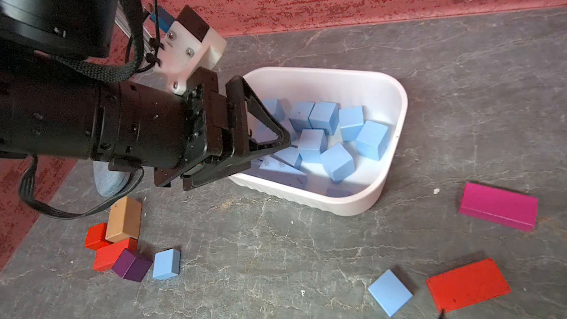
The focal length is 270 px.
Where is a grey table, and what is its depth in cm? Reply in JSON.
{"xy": [294, 244], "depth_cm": 31.9}
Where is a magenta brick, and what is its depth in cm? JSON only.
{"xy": [499, 206], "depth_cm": 25.7}
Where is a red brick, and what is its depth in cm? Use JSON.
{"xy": [467, 284], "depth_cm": 23.7}
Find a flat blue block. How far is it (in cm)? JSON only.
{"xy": [390, 293], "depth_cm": 25.2}
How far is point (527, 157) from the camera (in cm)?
28.2
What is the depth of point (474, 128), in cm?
31.4
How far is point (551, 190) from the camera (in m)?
0.263
